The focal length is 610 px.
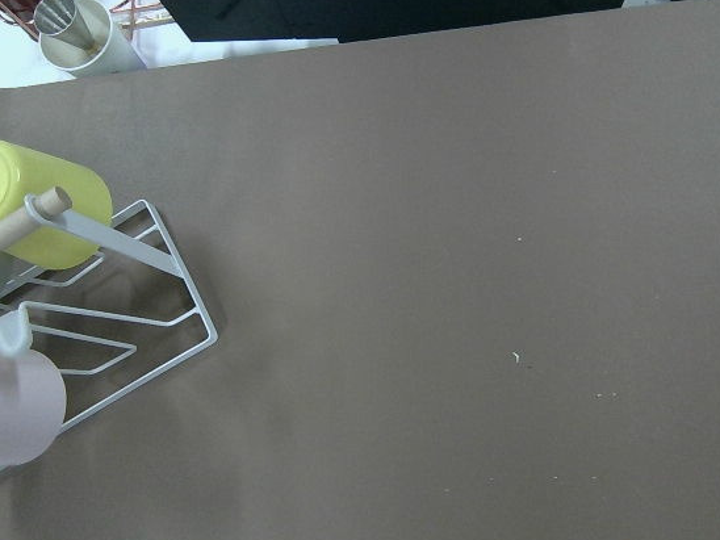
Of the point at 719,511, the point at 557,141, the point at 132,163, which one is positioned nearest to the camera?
the point at 719,511

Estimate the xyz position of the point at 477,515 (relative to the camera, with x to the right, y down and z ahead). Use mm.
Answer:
(81, 170, 422)

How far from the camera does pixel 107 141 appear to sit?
526 millimetres

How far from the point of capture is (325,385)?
45.6 cm

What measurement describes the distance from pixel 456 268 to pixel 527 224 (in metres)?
0.062

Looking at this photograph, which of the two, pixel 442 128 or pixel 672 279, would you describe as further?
pixel 442 128

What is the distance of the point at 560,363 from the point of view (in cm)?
43.1

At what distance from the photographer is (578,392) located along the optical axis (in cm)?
42.6

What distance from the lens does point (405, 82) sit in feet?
1.607

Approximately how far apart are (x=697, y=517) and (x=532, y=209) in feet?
0.765

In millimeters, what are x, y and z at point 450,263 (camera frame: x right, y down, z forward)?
(67, -5, 457)

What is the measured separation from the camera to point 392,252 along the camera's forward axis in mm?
466

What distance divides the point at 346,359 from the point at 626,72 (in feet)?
0.991

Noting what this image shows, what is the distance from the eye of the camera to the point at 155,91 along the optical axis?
0.527m

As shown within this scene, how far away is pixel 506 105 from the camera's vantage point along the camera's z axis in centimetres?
47.2

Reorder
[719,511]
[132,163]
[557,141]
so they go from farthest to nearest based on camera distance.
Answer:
[132,163], [557,141], [719,511]

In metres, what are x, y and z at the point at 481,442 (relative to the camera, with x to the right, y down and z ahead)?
(0.085, 0.121, 0.431)

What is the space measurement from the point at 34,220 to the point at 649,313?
392 mm

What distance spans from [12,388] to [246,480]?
0.572 ft

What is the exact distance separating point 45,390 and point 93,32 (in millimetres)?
361

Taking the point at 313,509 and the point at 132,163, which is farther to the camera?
the point at 132,163

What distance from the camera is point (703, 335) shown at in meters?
0.419
